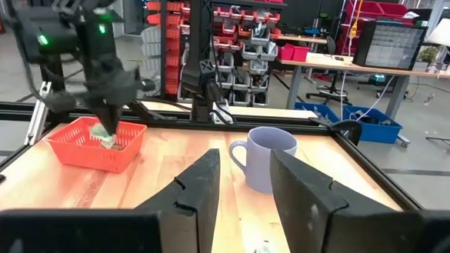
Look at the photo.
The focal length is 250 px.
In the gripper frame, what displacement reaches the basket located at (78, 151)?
left by 26.5 cm, down by 16.1 cm, forward by 29.9 cm
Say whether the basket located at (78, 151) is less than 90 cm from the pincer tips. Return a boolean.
true
